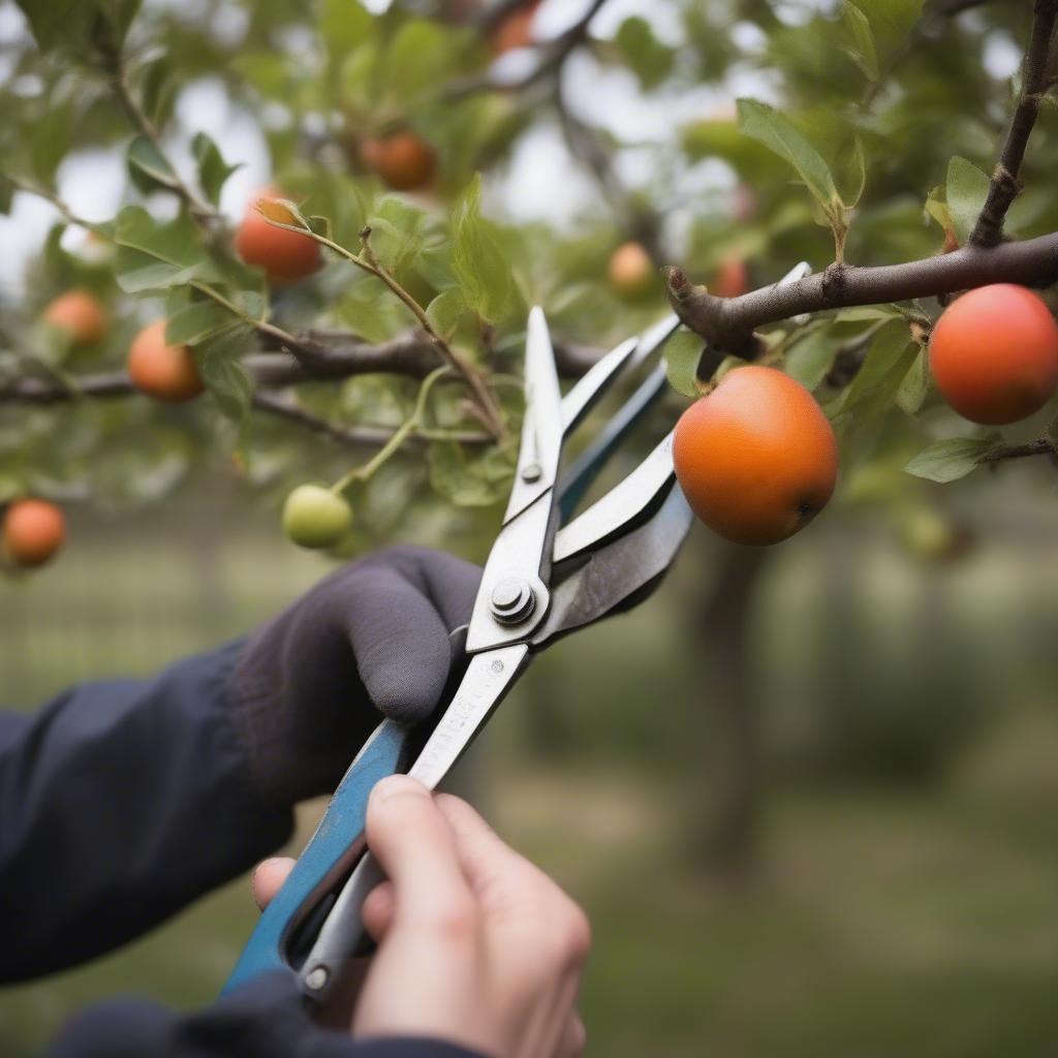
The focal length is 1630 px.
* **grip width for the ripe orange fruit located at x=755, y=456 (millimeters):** 49
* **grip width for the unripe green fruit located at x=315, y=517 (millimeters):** 24
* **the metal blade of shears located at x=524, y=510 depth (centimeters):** 51.7
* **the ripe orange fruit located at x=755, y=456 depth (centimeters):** 44.4
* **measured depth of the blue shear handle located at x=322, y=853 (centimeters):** 45.7
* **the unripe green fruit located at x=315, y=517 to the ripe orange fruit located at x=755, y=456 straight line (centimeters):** 17.4
